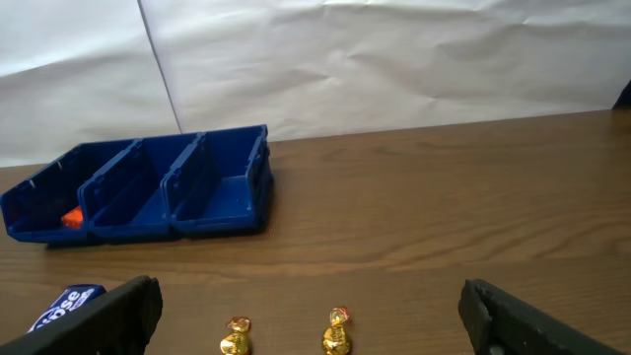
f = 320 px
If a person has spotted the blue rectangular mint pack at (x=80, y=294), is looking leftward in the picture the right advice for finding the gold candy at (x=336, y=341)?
no

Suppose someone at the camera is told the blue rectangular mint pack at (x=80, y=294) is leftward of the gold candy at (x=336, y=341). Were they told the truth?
yes

